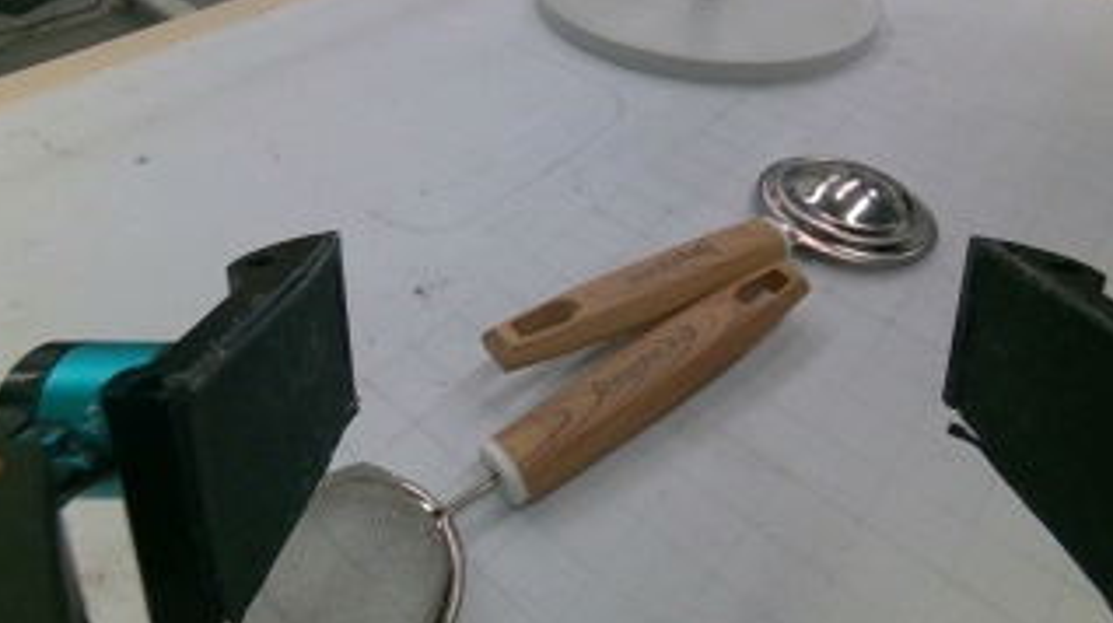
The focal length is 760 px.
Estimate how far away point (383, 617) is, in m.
0.19
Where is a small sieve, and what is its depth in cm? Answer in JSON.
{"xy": [358, 596], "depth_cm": 19.1}
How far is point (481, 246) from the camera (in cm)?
29.4
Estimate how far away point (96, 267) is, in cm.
28.0
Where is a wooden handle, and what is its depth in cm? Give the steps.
Pixel: (673, 278)
Endpoints: (625, 266), (646, 321)
Span in the image = sqrt((646 - 625)**2 + (321 - 266)**2) = 59 px
Real span ~ 1.9 cm
Distance from the camera = focal length * real span / span in the image = 760 * 1.9 / 59 = 24.5 cm
